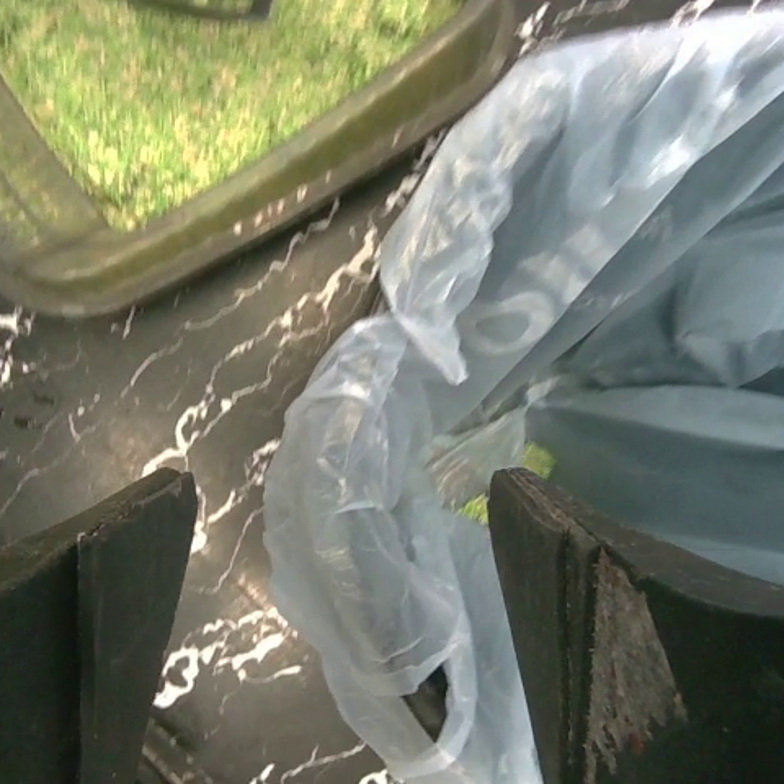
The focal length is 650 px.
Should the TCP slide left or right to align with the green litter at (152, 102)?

left

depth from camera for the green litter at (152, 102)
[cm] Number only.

40.8

